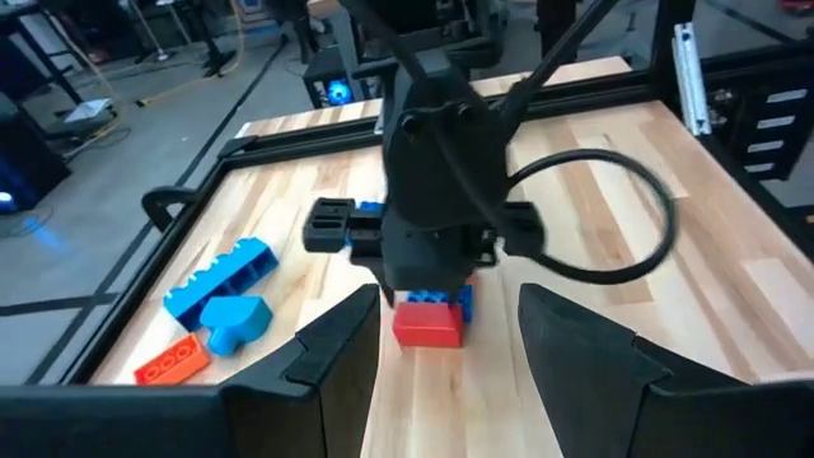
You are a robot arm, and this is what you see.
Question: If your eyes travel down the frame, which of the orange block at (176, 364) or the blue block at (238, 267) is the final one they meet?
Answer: The orange block.

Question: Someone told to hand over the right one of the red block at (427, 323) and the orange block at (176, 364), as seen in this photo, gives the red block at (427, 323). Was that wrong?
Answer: No.

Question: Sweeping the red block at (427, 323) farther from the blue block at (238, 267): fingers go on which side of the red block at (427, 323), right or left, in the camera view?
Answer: Left.

